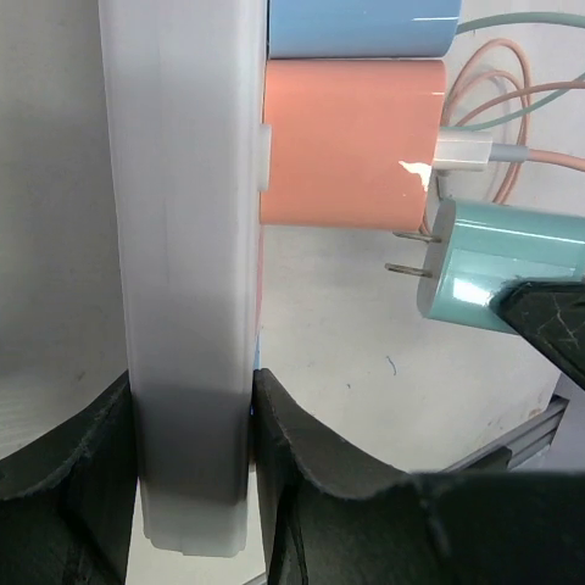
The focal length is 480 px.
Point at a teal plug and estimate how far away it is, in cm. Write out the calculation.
Position in the image: (488, 246)
Edge pixels: (480, 327), (498, 205)
Size in pixels = √((498 - 480)² + (327 - 205)²) = 123 px
True size ≈ 4.1 cm
Distance from the camera = focal length × true size / size in pixels = 480 × 4.1 / 123 = 16.0 cm
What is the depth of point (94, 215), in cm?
15.4
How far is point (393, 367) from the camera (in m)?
0.315
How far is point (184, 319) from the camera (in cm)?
10.5
